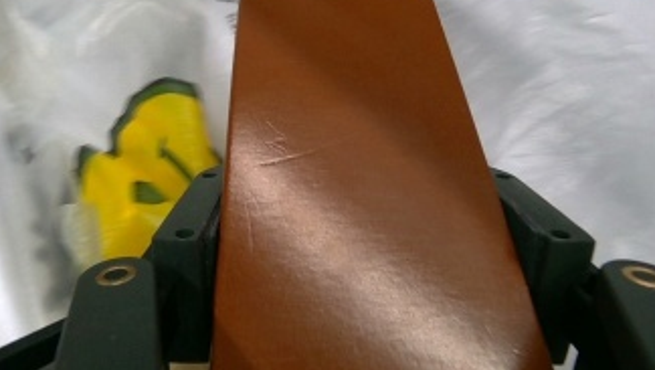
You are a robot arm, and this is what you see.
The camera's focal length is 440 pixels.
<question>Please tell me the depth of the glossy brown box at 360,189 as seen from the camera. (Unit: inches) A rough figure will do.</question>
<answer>about 3 in</answer>
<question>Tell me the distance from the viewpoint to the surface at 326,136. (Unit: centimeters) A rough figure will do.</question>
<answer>about 8 cm</answer>
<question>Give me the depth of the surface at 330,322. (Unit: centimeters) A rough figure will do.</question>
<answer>about 7 cm</answer>
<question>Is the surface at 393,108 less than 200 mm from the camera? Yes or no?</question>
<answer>yes</answer>
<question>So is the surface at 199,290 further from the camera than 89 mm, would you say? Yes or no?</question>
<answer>no</answer>
